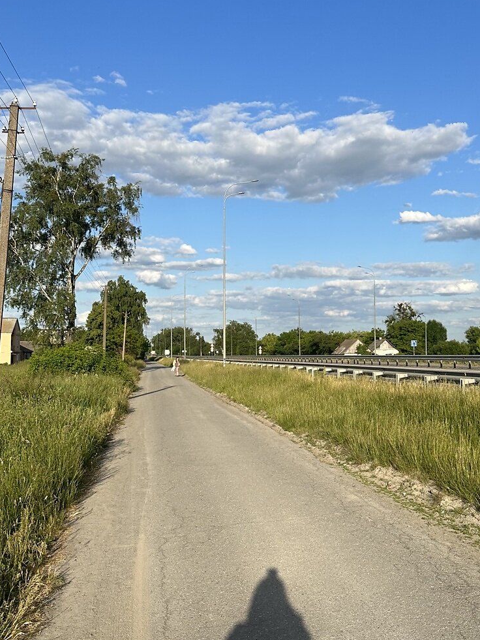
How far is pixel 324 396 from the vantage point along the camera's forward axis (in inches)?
724

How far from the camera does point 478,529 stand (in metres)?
6.45

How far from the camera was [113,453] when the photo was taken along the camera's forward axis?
12959 mm

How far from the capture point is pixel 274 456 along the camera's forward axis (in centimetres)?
1166

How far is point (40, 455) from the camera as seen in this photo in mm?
8981

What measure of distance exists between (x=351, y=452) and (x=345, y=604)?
20.8ft

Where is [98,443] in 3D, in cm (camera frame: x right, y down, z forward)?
(-291, 254, 1300)

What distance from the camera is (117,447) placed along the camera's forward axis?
545 inches

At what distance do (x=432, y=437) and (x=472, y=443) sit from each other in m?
0.83

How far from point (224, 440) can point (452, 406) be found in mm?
5095

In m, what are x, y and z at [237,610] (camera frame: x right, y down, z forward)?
(-0.01, 2.18, 4.71)

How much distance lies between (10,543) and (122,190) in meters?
39.0

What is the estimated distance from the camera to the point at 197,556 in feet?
19.8

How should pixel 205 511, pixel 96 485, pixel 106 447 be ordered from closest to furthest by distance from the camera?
pixel 205 511 < pixel 96 485 < pixel 106 447

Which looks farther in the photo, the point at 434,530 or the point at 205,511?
the point at 205,511

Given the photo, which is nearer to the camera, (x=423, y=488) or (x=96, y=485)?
(x=423, y=488)

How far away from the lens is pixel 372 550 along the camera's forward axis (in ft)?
19.4

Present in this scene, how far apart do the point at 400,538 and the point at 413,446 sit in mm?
3427

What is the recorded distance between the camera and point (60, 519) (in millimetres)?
7547

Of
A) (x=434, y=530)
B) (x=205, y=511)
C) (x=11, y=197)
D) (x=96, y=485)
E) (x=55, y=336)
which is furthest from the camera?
(x=55, y=336)

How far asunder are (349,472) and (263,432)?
5789 mm

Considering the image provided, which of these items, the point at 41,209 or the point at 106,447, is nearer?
the point at 106,447

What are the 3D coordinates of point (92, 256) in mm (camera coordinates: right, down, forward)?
(-9944, -4348, 42557)
